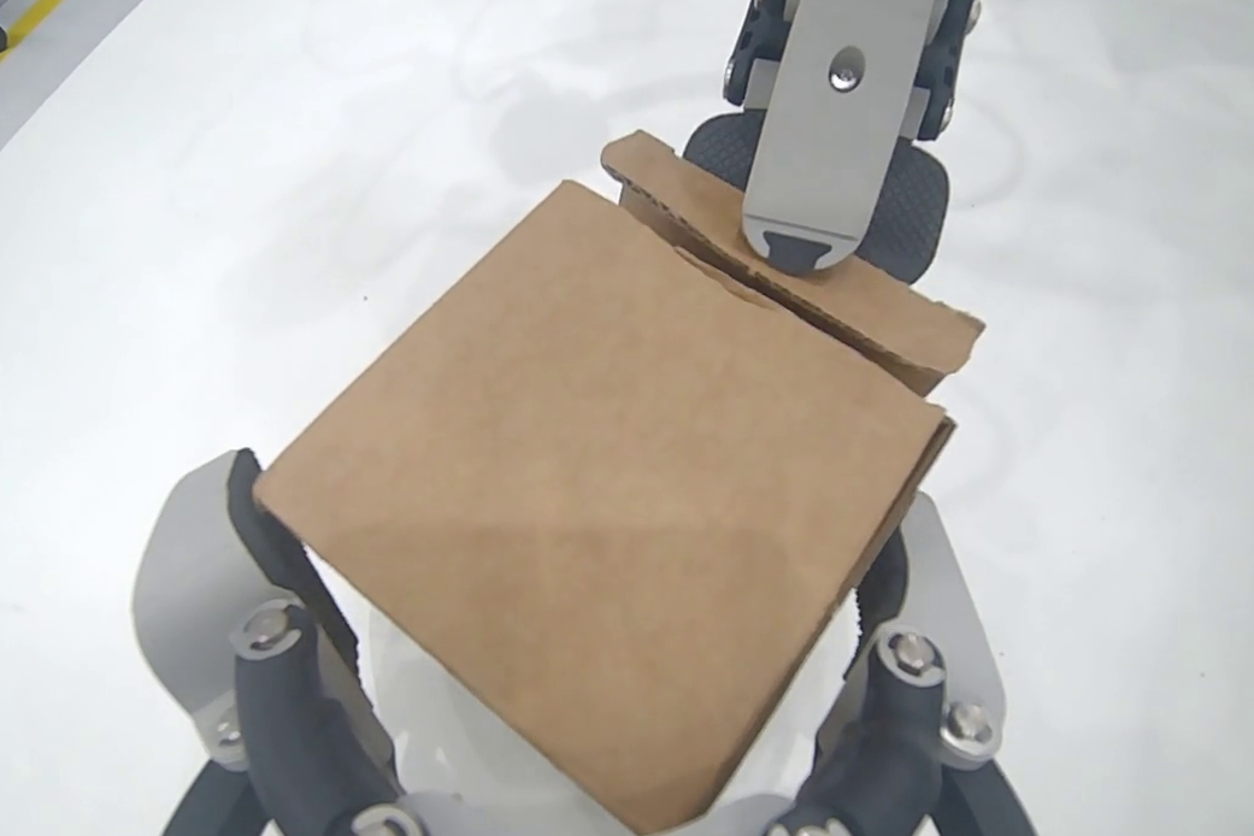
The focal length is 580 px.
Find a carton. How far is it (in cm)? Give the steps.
Pixel: (616, 511)
Endpoints: (404, 332), (815, 640)
Size in pixels = √((815 - 404)² + (640 - 332)²) = 514 px
Real size ≈ 8.5 cm
Distance from the camera = focal length × real size / size in pixels = 580 × 8.5 / 514 = 9.6 cm
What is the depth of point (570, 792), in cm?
14.5
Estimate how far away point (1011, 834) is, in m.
0.071
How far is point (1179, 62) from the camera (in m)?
0.252
